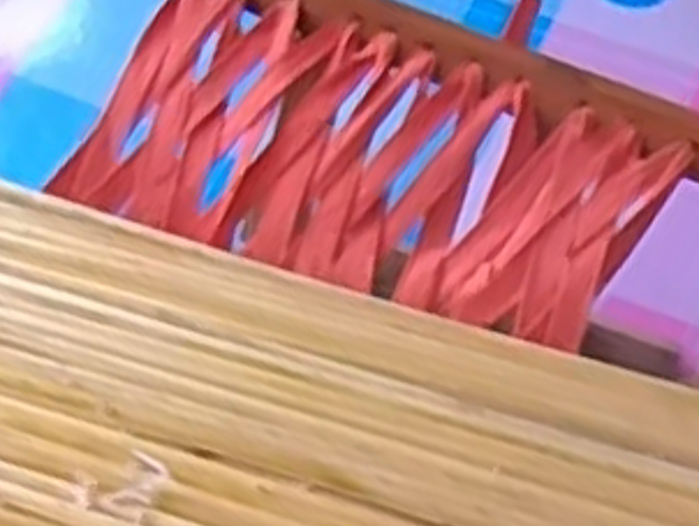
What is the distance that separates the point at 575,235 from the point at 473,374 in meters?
0.12

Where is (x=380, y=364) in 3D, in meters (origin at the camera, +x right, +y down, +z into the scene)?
(0.011, 0.036, 0.503)

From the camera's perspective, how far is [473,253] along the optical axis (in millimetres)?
612

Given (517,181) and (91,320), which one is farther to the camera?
(517,181)

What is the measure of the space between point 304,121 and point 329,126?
1.2 centimetres

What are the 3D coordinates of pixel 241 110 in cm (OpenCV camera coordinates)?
(-4.9, -7.0, 64.9)

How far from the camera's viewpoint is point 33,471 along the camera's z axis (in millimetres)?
388

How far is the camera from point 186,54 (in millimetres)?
659

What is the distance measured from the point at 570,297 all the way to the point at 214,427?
208 mm

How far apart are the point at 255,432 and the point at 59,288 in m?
0.12

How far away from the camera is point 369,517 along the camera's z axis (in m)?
0.39

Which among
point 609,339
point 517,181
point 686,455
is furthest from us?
point 609,339

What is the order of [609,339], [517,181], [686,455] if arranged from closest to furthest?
[686,455] → [517,181] → [609,339]

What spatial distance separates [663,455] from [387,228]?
0.639ft

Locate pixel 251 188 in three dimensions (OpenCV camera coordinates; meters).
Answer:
(-0.044, -0.033, 0.636)

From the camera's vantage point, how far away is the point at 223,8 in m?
0.67

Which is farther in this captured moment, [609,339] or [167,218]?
[609,339]

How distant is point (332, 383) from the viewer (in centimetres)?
48.4

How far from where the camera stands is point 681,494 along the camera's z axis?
44.0 centimetres

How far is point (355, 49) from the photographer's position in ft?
2.12

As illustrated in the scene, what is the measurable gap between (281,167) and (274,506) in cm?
26.9

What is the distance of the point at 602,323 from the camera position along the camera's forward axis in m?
0.80
